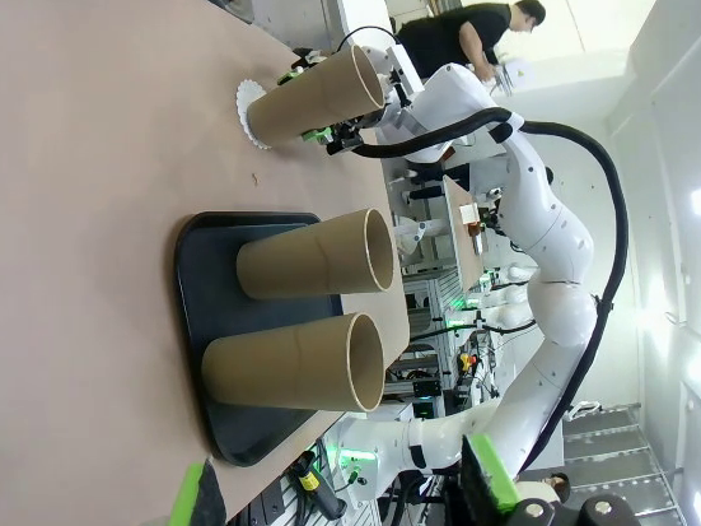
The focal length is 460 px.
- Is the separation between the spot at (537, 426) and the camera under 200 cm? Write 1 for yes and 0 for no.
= 1
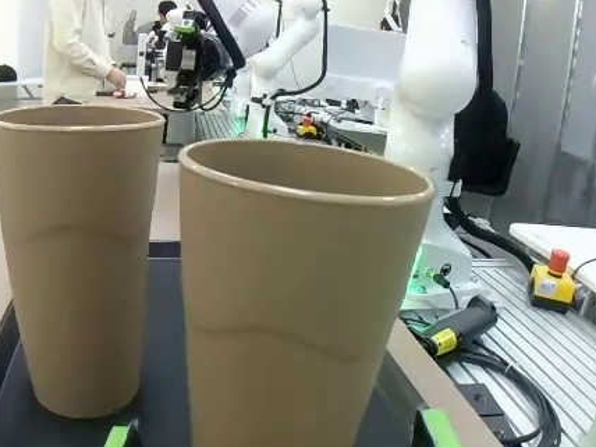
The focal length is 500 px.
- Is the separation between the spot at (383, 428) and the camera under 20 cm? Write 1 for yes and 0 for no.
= 0
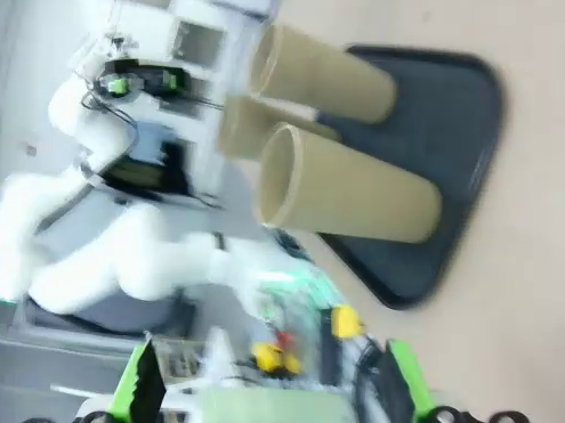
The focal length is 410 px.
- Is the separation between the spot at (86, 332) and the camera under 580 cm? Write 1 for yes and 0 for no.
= 1
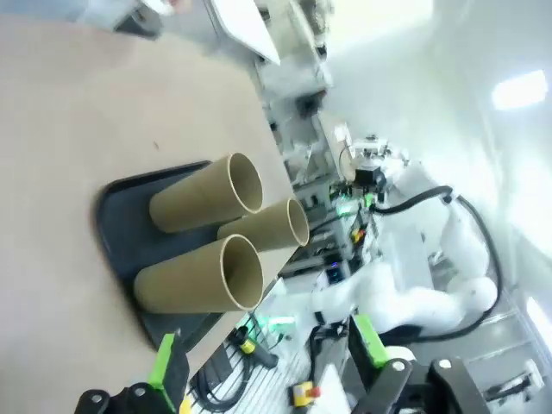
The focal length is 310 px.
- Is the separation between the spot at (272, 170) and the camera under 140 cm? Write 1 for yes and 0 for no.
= 1
